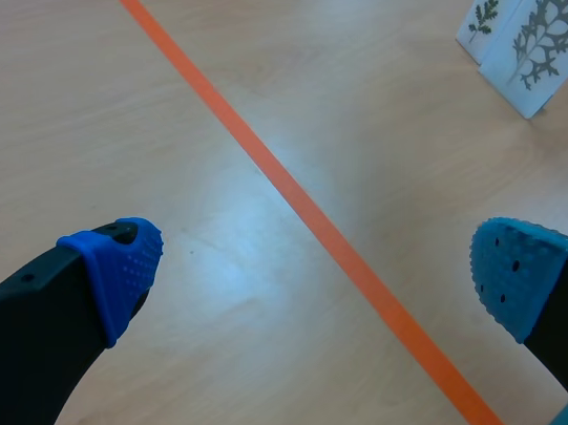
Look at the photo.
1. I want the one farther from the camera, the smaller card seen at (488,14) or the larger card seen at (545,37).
smaller card
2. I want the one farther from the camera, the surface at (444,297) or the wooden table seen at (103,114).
wooden table seen at (103,114)
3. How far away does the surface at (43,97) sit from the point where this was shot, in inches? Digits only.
14.6
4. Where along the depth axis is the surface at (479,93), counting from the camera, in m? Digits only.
0.445
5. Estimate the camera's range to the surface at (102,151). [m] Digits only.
0.347
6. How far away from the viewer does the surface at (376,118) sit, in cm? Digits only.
40.6
